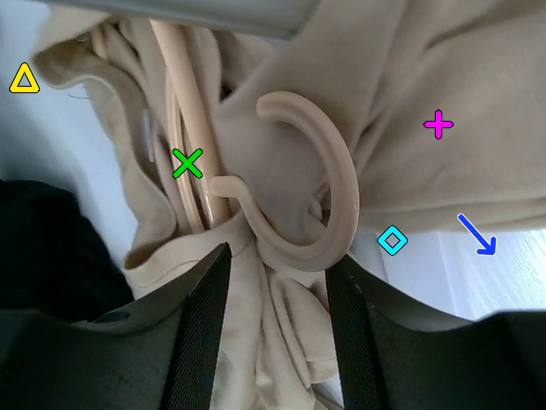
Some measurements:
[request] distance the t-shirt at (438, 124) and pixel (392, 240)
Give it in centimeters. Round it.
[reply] 6 centimetres
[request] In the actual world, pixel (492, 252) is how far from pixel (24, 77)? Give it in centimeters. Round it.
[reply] 41 centimetres
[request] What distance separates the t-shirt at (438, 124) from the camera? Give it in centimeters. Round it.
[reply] 11 centimetres
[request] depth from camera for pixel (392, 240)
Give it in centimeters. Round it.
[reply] 16 centimetres
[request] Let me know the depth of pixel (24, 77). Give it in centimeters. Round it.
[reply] 33 centimetres
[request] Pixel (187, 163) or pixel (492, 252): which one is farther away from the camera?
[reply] pixel (187, 163)
